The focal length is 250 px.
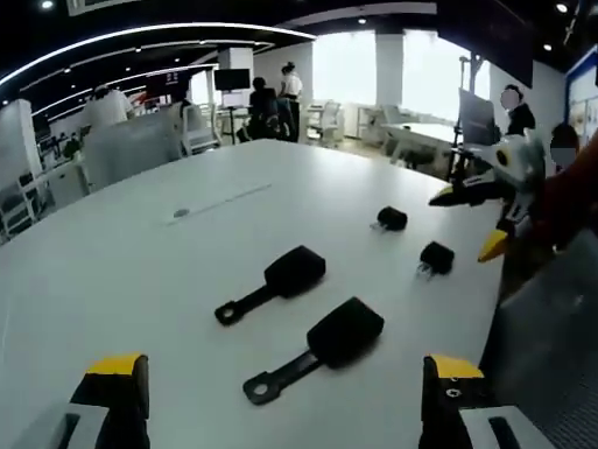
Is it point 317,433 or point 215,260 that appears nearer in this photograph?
point 317,433

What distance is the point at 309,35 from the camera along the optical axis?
4.30 meters

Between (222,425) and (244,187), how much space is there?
1.800 ft

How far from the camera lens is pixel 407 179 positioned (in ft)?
2.27

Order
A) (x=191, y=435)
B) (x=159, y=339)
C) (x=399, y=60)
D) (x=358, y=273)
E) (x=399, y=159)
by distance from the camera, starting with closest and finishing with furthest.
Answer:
(x=191, y=435) < (x=159, y=339) < (x=358, y=273) < (x=399, y=159) < (x=399, y=60)

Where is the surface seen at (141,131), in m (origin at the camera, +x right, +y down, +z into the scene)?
(-0.708, -0.440, 0.904)

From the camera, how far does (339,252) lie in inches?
15.18

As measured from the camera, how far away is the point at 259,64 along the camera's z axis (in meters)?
5.60

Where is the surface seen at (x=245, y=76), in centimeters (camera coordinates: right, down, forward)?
(-82.5, -241.9, 342.7)

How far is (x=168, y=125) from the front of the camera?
3.263ft

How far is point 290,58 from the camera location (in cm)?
492.2

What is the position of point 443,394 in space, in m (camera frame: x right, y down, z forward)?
(0.054, 0.060, 0.062)

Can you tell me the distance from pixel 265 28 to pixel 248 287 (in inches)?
220.54

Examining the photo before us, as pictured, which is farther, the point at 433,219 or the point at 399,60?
the point at 399,60

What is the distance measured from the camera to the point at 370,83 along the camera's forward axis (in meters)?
4.05

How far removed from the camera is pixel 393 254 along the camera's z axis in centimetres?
37.9

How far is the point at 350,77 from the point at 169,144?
4.44 m

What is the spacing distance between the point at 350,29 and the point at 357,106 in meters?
1.69

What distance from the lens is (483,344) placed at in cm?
22.0

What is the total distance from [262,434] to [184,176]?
29.62 inches

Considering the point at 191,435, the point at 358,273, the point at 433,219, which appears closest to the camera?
the point at 191,435

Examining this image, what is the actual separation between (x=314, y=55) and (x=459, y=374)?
5.89 m

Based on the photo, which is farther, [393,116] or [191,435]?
[393,116]
